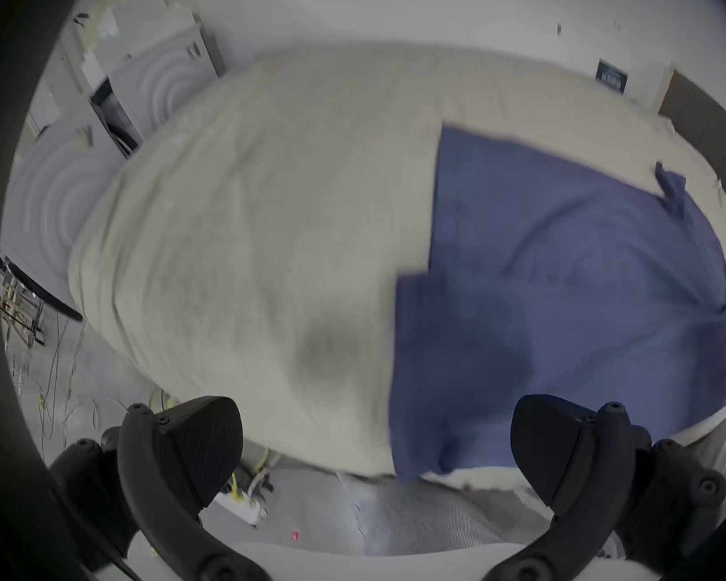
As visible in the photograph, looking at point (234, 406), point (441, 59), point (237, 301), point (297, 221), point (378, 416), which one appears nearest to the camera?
point (234, 406)

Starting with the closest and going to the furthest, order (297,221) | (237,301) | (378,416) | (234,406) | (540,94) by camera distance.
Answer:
(234,406), (378,416), (237,301), (297,221), (540,94)

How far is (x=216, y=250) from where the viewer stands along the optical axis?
23.7 cm

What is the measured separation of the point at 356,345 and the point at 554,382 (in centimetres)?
15.2

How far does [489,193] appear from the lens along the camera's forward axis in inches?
8.35

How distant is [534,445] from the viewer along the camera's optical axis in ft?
0.195

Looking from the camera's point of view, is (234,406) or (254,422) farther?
(254,422)

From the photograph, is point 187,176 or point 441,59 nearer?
point 187,176

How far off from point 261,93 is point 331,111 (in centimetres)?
28.9

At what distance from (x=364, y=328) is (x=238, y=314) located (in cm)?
11.2

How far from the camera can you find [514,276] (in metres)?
0.176

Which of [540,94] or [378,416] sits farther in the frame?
[540,94]

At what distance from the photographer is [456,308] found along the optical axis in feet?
0.577

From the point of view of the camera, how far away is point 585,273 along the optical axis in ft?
0.542

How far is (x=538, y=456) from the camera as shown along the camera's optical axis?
0.055 meters

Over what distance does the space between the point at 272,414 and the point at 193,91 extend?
134.5cm

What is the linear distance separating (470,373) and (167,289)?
312mm

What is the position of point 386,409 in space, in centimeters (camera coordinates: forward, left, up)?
(16.0, -1.5, -8.3)

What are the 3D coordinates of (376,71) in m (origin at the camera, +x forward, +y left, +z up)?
(0.388, -0.021, 0.456)

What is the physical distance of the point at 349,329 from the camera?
18.3cm

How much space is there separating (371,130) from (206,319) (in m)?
0.292

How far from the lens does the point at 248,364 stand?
0.184 metres

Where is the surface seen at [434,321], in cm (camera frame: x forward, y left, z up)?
(17.4, -5.1, -2.3)
